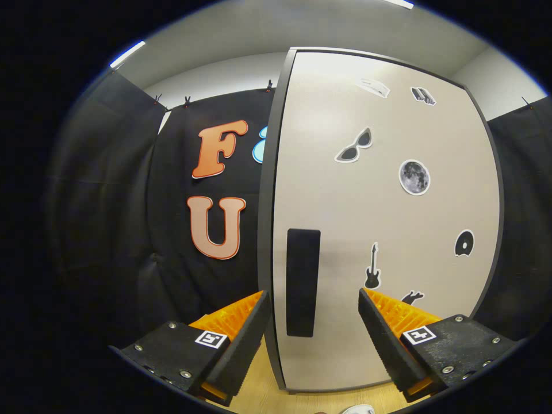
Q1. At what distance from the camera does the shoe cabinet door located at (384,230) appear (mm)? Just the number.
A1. 183

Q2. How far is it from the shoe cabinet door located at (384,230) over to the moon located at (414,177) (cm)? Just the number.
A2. 8.4

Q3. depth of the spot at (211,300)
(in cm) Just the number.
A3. 77.3

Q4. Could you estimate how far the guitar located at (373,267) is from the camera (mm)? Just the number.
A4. 182

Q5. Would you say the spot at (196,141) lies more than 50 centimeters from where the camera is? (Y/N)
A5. Y.

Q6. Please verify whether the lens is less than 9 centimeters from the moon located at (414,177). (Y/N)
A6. N.

